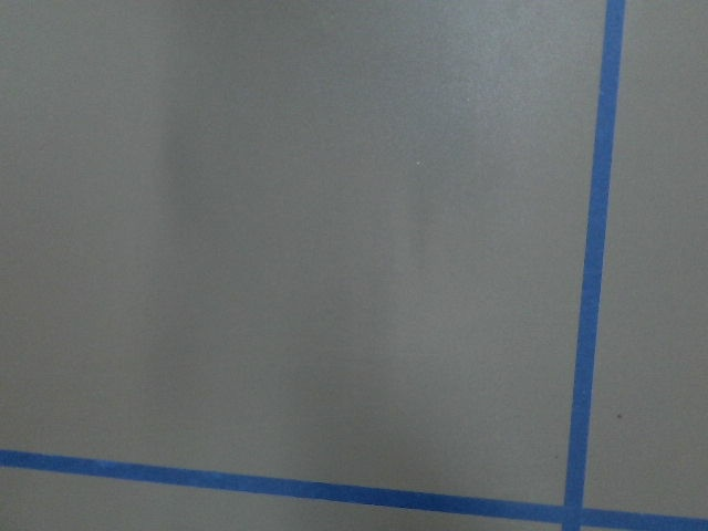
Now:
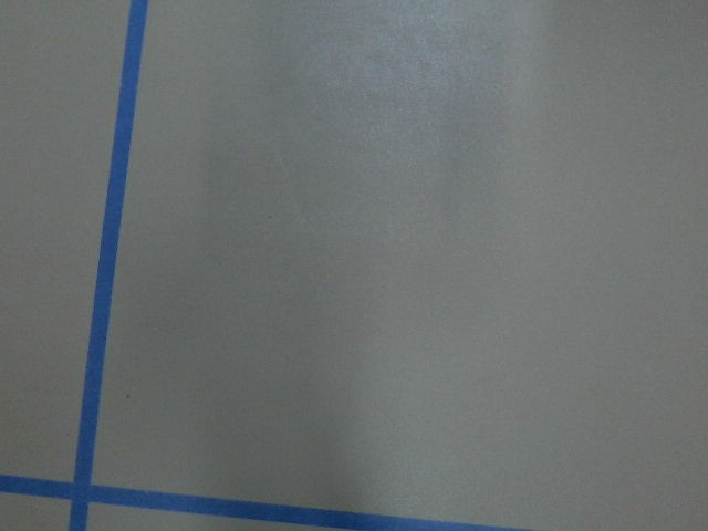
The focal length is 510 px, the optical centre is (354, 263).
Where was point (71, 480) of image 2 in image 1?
[561, 504]
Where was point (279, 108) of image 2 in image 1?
out of view
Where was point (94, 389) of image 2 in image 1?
[583, 410]
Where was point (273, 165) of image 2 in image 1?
out of view
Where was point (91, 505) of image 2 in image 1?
[583, 527]
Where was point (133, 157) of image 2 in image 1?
[615, 167]
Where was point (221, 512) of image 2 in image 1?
out of view
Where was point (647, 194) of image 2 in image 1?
out of view
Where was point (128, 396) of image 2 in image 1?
[620, 416]
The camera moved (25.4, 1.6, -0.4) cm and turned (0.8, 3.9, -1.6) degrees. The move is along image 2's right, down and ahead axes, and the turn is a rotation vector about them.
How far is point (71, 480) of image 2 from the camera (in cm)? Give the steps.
In image 1: (561, 504)
Lens distortion: small
Without the rotation = (561, 504) rotated by (-0.8, -3.9, 1.6) degrees = (516, 512)
Disparity in x = 516 - 71 = 445 px
Pixels from centre = 516 - 354 = 162 px
Depth = (focal length * move right - pixels from centre * move ahead) / disparity = (510 * 25.4 - 162 * (-0.4)) / 445 = (12954 - (-64.8)) / 445 = 13018.8 / 445 = 29.3 cm
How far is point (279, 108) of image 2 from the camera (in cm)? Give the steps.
In image 1: out of view, so can't triangulate
Depth by eye ~ 29.6 cm
